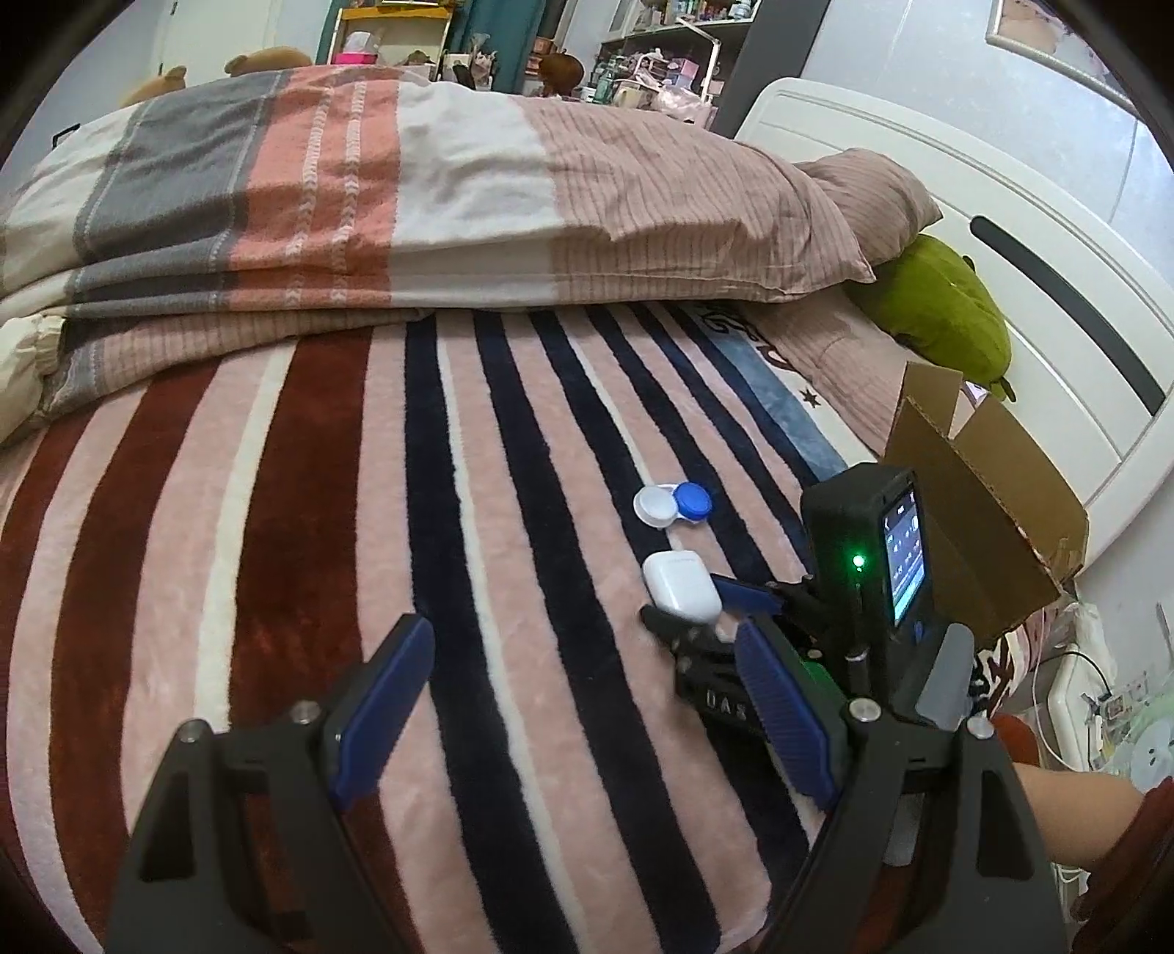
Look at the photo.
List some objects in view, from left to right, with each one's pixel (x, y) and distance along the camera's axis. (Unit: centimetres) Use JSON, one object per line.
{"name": "striped duvet", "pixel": [218, 541], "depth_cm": 20.1}
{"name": "pink striped pillow", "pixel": [886, 206], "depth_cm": 45.2}

